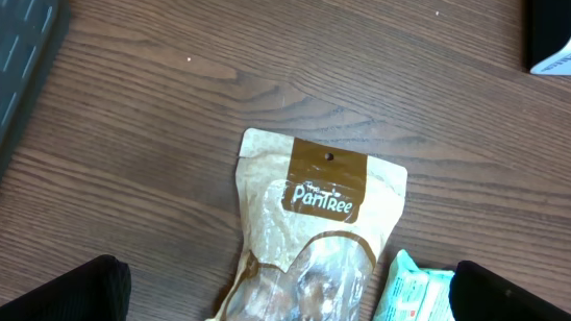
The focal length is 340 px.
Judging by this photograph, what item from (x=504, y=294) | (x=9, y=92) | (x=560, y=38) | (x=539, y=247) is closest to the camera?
(x=504, y=294)

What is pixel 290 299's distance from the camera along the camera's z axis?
0.274m

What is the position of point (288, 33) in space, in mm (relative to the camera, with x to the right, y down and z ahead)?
(2, -117, 310)

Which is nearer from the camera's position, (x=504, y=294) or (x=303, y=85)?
(x=504, y=294)

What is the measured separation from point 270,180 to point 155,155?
105 mm

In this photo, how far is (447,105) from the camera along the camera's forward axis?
323 mm

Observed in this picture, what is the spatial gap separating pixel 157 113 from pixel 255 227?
13.2 centimetres

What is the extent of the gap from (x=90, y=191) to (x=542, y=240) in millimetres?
426

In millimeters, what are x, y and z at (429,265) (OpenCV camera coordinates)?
(136, 99, 318)

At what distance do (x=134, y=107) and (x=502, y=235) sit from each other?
1.193 feet

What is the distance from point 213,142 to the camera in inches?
11.84

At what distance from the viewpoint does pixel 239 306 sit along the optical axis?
0.884 feet

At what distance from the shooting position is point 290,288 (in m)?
0.274

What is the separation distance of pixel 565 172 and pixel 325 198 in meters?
0.252

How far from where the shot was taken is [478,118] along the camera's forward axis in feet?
1.068

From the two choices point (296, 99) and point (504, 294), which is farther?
point (296, 99)

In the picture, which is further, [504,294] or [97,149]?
[97,149]

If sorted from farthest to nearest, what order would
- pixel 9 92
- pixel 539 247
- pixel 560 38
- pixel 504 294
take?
1. pixel 539 247
2. pixel 560 38
3. pixel 9 92
4. pixel 504 294

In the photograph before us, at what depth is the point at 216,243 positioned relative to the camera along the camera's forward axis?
29.9 cm

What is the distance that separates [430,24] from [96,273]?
344 millimetres

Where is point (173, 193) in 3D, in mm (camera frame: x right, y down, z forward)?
(-98, 29, 297)

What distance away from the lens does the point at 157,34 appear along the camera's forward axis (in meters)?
0.298

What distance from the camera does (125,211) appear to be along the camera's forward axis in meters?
0.292
